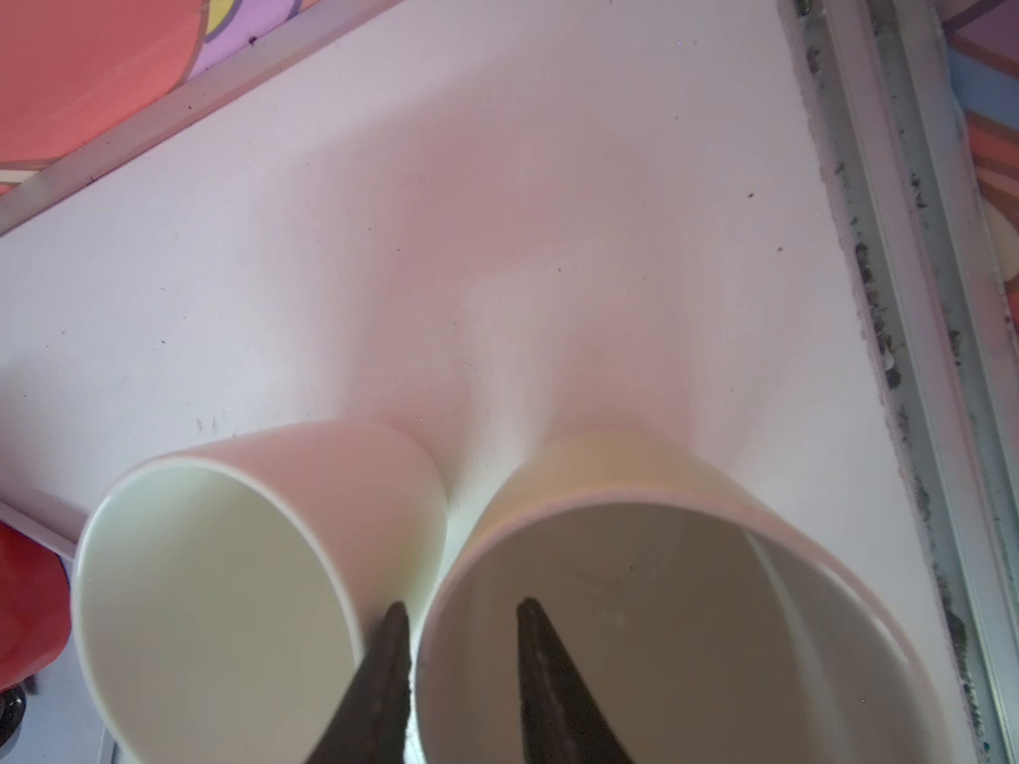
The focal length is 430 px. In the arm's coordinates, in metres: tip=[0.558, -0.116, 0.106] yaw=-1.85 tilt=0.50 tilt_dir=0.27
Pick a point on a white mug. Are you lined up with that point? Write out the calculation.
White mug: at (198, 693)
Going straight down, the gripper lands at: (451, 624)
Gap right in the picture ≈ -0.073 m
Gap up in the picture ≈ -0.032 m
Picture right, in the arm's axes = (cos(yaw), sin(yaw)) = (cos(-1.85), sin(-1.85)) = (-0.276, -0.961)
Picture up, in the arm's axes = (-sin(yaw), cos(yaw)) = (0.961, -0.276)
Move = gap right × picture right + gap up × picture up = -0.073 × (-0.276, -0.961) + (-0.032) × (0.961, -0.276) = (-0.011, 0.079) m
New position = tip + move = (0.558, -0.116) + (-0.011, 0.079) = (0.547, -0.037) m
Length of the move = √((-0.011)² + 0.079²) = 0.080 m
Lined up (within 0.02 m)? 0.080 ≥ 0.02, so no
